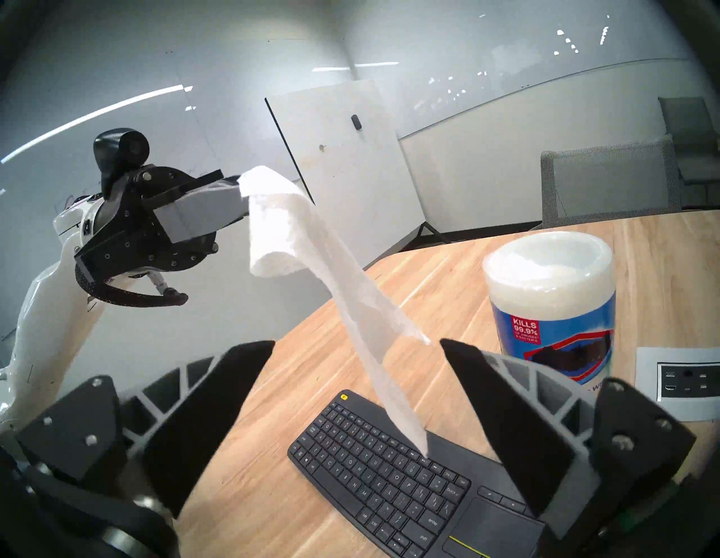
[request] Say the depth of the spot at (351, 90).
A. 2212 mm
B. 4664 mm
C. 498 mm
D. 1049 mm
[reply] A. 2212 mm
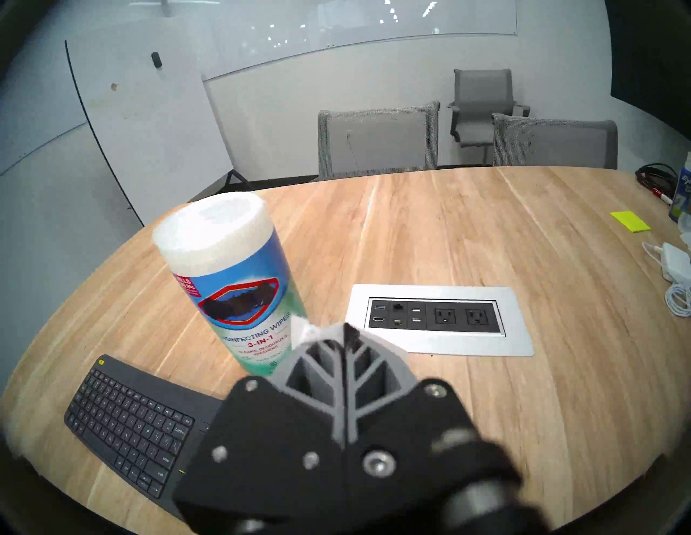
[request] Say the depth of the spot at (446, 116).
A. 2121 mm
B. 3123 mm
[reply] A. 2121 mm
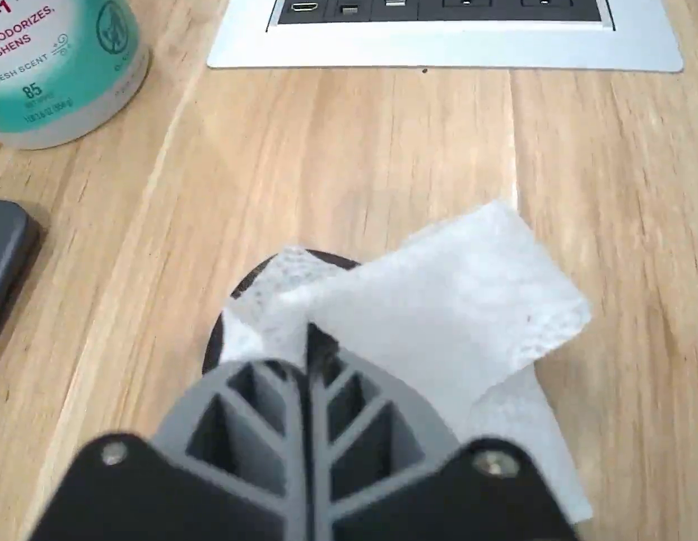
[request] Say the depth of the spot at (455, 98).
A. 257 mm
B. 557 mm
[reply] A. 257 mm
